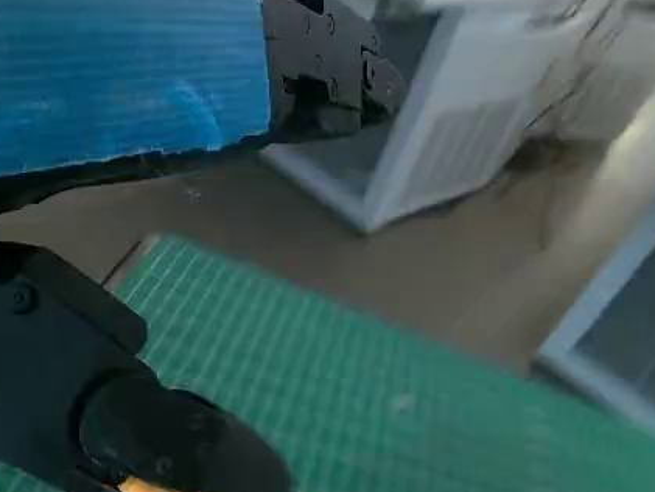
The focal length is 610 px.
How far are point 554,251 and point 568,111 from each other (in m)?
0.531

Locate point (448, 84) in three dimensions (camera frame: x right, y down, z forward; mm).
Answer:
(265, -355, 1362)

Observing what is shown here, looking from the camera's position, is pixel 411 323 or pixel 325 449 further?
pixel 411 323

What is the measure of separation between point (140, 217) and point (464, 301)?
2.480 ft

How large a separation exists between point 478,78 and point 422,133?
0.193 metres

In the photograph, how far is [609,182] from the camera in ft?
7.461

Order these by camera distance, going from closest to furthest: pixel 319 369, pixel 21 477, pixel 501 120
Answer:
pixel 21 477 < pixel 319 369 < pixel 501 120

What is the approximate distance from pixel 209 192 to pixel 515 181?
107.2 centimetres

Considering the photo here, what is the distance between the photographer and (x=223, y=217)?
138.7 centimetres

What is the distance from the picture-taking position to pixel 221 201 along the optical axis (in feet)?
4.703

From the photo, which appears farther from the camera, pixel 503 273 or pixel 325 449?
pixel 503 273

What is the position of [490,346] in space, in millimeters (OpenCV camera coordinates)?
(346, 214, 1342)

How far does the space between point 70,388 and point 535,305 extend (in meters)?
1.542

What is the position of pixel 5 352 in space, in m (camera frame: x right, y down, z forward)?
(-0.041, 0.014, 0.074)

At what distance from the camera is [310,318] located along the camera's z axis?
0.373 m

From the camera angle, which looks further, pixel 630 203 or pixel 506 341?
pixel 630 203

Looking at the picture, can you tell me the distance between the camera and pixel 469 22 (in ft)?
4.159

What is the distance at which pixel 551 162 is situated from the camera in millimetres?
2267

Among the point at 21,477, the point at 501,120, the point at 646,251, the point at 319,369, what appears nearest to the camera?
the point at 21,477

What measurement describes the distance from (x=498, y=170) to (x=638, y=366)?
2.972 feet

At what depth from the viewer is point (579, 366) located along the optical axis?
1357 mm

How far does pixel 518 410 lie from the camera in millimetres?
373

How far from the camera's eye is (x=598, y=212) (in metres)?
2.053
